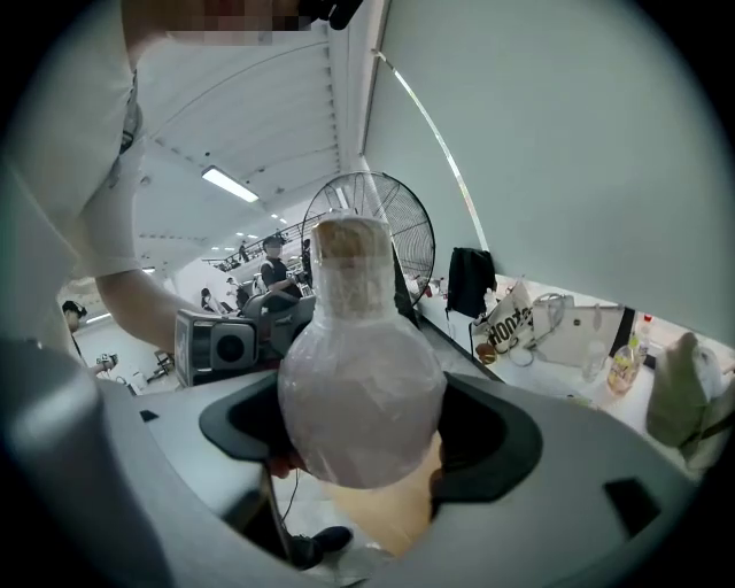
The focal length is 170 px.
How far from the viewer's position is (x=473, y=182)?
2.835 ft

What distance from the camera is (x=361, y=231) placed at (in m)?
0.08

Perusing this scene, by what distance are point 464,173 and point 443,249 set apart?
780mm

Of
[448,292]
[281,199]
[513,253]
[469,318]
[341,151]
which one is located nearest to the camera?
[513,253]

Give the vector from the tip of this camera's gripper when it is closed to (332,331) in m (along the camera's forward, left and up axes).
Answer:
(-0.028, 0.009, 0.033)

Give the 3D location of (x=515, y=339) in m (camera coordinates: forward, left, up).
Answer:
(0.696, -0.743, -0.258)

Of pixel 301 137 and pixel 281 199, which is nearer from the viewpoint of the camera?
pixel 301 137

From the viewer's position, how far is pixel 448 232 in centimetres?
139.7

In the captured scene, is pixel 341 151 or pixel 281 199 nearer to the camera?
pixel 341 151

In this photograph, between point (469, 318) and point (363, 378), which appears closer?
point (363, 378)

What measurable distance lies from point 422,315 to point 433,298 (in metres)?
0.57

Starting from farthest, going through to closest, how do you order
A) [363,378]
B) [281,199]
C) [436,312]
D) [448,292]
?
[281,199]
[436,312]
[448,292]
[363,378]

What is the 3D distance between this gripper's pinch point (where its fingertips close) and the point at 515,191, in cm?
103.2

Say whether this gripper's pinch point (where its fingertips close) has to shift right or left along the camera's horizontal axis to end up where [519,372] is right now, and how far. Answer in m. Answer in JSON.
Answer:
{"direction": "right", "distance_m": 0.790}

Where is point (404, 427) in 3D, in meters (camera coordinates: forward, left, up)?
(0.068, -0.018, -0.066)

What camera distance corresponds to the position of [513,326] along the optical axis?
2.375ft

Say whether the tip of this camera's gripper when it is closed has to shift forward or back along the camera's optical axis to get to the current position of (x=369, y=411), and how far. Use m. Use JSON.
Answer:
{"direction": "back", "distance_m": 0.041}

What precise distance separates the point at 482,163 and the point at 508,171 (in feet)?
0.58

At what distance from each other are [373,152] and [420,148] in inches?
50.61

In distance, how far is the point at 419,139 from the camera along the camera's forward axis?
1.11m

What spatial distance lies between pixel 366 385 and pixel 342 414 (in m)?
0.02

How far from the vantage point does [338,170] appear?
12.016ft

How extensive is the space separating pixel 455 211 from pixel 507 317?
0.85 meters

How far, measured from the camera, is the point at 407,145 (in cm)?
130.9

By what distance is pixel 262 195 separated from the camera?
10.710 ft

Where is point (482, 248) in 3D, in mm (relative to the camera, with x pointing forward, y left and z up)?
(1063, -807, 276)

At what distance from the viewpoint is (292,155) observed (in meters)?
2.44
